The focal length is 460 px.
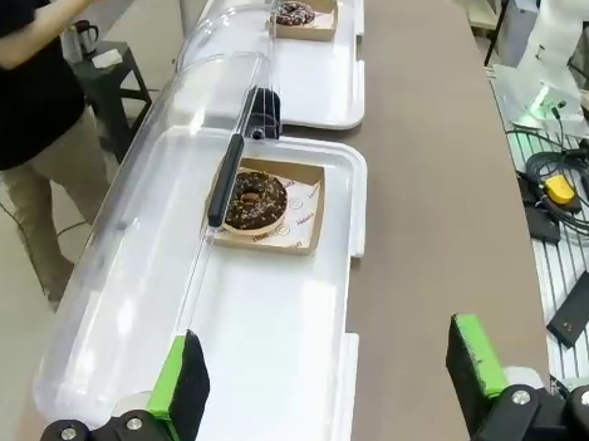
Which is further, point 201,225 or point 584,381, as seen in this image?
point 584,381

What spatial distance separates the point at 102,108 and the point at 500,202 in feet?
4.890

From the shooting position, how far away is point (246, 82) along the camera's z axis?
0.477m

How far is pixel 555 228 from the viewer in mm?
761

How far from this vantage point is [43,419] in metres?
0.395

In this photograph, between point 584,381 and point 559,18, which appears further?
point 559,18

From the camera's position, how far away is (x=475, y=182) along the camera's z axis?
64.1 centimetres

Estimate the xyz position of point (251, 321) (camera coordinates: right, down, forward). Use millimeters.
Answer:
(-46, 110, 491)

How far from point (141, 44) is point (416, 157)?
83.10 inches

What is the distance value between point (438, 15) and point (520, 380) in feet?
3.308

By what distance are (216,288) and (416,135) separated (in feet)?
1.301

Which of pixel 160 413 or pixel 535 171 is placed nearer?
pixel 160 413

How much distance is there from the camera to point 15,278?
145.4 cm

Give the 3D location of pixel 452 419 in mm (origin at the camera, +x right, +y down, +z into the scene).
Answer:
(172, 217, 445)

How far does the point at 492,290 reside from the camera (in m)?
0.539

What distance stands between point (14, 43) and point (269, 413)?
615 millimetres

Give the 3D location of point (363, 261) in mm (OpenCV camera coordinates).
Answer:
(85, 51, 553)

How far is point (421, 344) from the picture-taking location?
494 millimetres

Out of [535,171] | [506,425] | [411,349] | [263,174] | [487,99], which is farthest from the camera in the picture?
[535,171]

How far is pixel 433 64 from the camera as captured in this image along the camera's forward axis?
81.5cm

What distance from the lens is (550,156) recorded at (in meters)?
0.872

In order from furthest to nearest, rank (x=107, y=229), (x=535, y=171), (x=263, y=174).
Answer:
1. (x=535, y=171)
2. (x=263, y=174)
3. (x=107, y=229)

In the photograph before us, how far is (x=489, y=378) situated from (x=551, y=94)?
1005 mm
